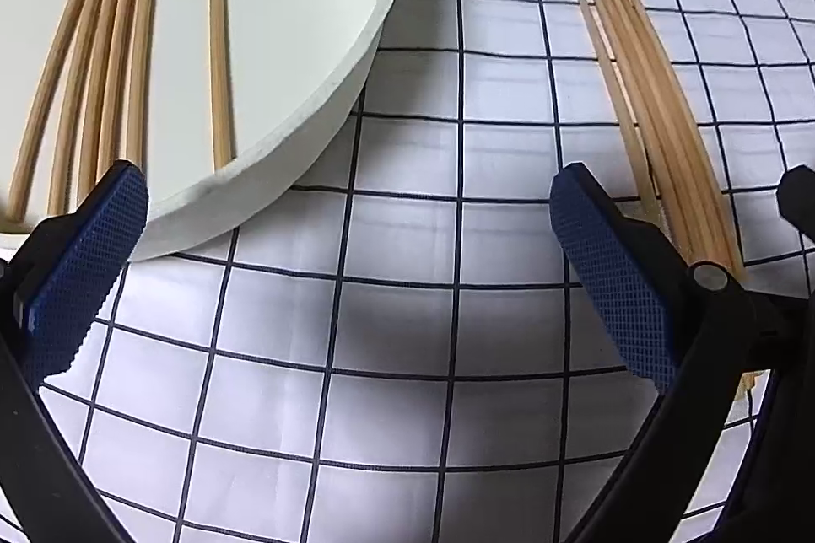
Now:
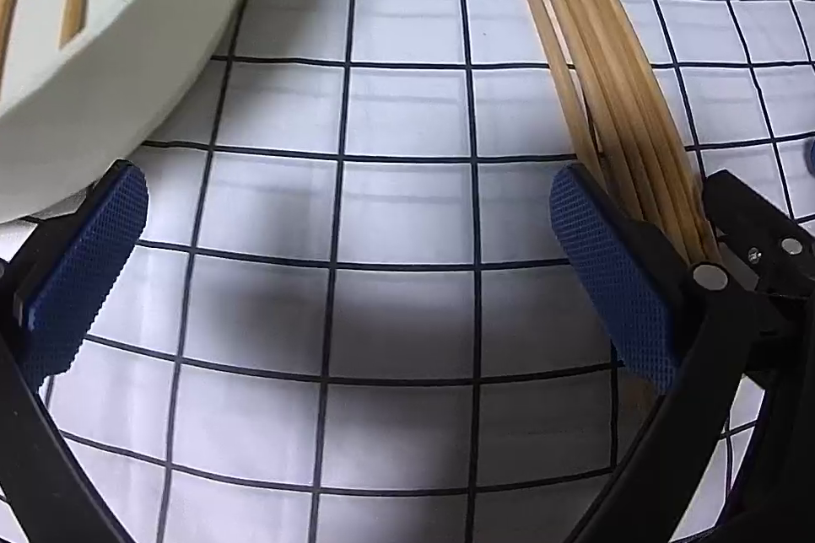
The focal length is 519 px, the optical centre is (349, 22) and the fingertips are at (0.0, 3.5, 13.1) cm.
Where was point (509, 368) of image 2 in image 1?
[592, 364]
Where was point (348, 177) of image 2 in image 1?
[465, 215]
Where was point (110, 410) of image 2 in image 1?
[261, 418]
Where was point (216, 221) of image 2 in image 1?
[357, 253]
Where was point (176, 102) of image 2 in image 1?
[320, 152]
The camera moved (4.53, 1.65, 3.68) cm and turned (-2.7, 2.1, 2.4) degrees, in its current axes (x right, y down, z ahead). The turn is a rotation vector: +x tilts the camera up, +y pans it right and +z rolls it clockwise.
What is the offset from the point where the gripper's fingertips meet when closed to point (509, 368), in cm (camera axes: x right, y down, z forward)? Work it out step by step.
In image 1: (592, 364)
Lens distortion: too large to triangulate
Estimated depth ≈ 13.1 cm
Right of the camera ≈ 5.0 cm
Down from the camera ≈ 10.9 cm
Offset = (right, down, depth) - fingertips = (5.0, 10.9, 13.1) - (0.0, 3.5, 13.1) = (5.0, 7.4, 0.0) cm
Between the fingers? no
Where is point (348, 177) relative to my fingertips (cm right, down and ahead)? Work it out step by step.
In image 1: (465, 215)
Lens distortion: too large to triangulate
Estimated depth ≈ 17.5 cm
Right of the camera ≈ -0.1 cm
Down from the camera ≈ 5.4 cm
Offset = (right, down, depth) - fingertips = (-0.1, 5.4, 17.5) - (0.0, 3.5, 13.1) = (-0.1, 1.9, 4.4) cm
Between the fingers? no
